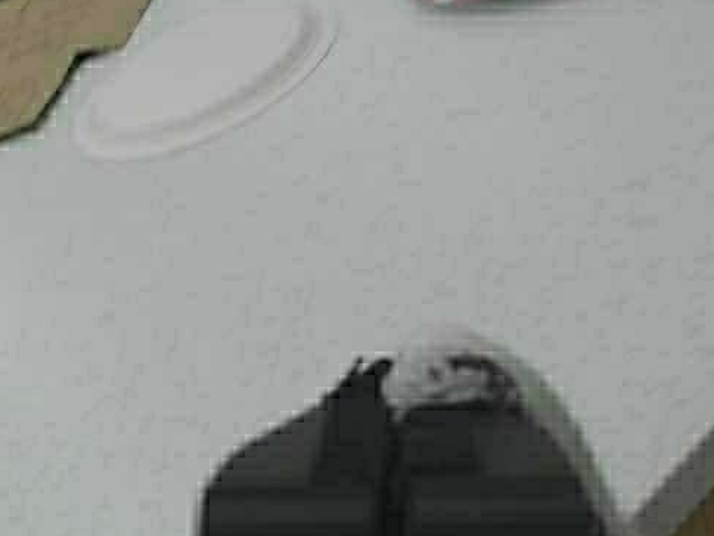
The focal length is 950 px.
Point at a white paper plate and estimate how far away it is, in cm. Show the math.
Location: (199, 81)
Endpoints: (77, 138), (326, 16)
Apparent size = sqrt((326 - 77)**2 + (138 - 16)**2) = 277 px
Real size ~ 20.5 cm
Depth = focal length * real size / apparent size = 950 * 20.5 / 277 = 70.3 cm
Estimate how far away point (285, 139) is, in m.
0.60
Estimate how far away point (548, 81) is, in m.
0.55
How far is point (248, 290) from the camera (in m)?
0.49
